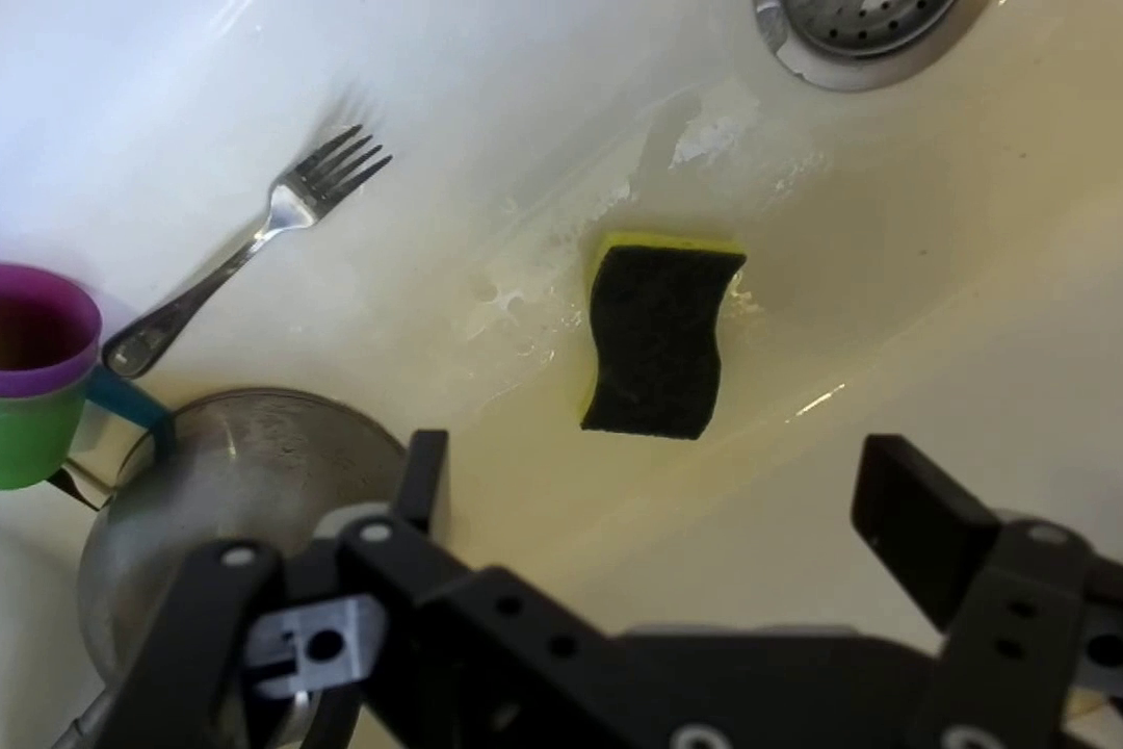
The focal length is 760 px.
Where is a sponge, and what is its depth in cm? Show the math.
Pixel: (664, 274)
Opposite edges: (592, 328), (716, 342)
Apparent size = √((716 - 592)² + (342 - 328)²) = 125 px
True size ≈ 6.7 cm
Distance from the camera = focal length × true size / apparent size = 760 × 6.7 / 125 = 40.7 cm
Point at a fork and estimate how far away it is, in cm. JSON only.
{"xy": [318, 183], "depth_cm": 36.9}
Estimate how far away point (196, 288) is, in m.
0.40
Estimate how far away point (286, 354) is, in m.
0.42
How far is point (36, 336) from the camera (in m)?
0.39
